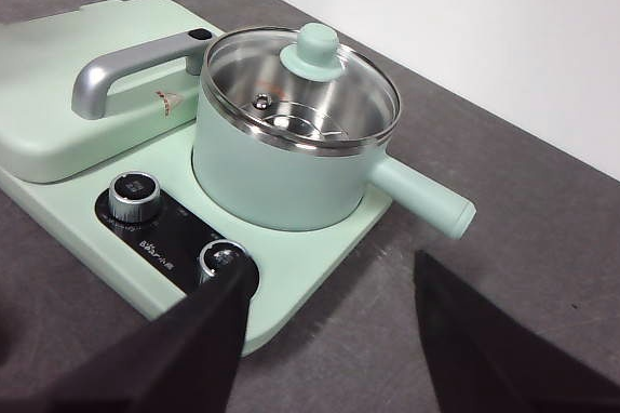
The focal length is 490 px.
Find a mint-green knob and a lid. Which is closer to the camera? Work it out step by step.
Mint-green knob: pixel (312, 58), depth ≈ 35.9 cm
Lid: pixel (299, 88), depth ≈ 40.4 cm
Depths: 35.9 < 40.4
Closer to the camera: mint-green knob
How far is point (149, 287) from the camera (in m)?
0.310
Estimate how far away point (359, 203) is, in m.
0.417
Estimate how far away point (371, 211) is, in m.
0.418
